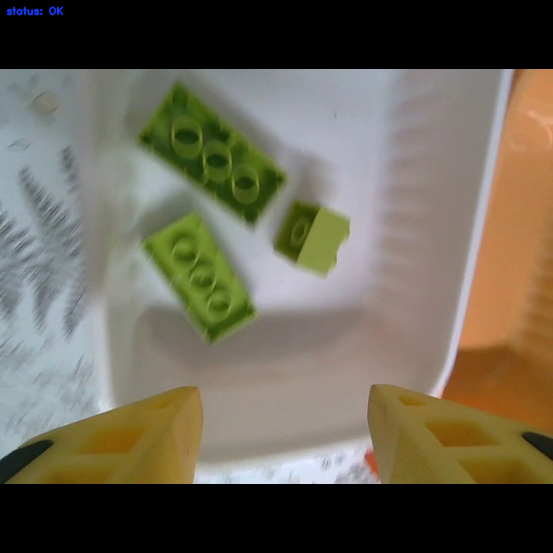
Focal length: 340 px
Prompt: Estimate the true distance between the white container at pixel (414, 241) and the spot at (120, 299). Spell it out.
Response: sixteen centimetres

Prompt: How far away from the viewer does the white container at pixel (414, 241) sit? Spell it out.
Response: eighteen centimetres

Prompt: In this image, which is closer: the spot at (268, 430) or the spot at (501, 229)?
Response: the spot at (268, 430)

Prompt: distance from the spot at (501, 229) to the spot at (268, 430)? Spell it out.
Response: twenty-two centimetres

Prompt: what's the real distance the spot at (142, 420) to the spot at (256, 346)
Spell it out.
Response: thirteen centimetres

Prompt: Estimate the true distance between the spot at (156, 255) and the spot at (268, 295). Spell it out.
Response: seven centimetres

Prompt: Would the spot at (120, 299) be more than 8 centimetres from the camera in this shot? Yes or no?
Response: yes

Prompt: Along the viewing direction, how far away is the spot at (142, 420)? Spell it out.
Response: seven centimetres

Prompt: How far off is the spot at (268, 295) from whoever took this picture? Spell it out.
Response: twenty centimetres

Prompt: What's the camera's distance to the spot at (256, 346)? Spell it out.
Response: twenty-one centimetres

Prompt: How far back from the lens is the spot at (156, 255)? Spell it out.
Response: sixteen centimetres

